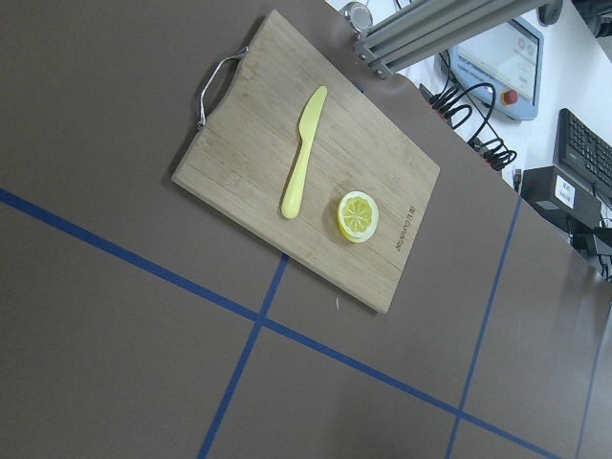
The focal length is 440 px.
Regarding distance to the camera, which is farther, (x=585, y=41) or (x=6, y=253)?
(x=585, y=41)

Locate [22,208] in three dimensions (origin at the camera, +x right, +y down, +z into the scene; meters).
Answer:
(-0.248, -0.020, 0.387)

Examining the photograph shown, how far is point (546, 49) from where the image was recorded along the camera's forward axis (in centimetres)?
107.3

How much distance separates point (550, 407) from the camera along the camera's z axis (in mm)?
842

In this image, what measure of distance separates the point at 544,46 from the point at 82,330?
3.803 feet

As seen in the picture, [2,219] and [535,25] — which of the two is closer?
[2,219]

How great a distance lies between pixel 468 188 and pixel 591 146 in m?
0.638

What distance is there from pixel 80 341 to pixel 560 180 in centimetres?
97.1

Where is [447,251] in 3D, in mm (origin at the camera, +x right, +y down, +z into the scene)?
(219, 31, 694)

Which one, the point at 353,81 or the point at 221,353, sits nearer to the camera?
the point at 221,353

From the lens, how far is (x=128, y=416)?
16.90 inches

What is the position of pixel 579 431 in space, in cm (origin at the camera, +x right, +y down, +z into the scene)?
(55.6, 40.6, 89.8)

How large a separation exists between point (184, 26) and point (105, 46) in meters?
0.087

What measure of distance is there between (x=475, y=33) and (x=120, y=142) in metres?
0.406

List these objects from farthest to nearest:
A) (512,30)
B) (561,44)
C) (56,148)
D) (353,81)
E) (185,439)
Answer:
(561,44)
(512,30)
(353,81)
(185,439)
(56,148)

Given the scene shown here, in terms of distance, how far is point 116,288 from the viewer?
42.7 cm

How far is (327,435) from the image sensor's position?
55.7cm

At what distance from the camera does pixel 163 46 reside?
1.512 ft

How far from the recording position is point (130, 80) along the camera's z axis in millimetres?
441

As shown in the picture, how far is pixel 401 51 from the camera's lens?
56.6 centimetres

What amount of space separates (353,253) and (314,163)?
12.6 cm

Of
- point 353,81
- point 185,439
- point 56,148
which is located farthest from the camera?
point 353,81

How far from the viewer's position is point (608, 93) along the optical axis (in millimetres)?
1256
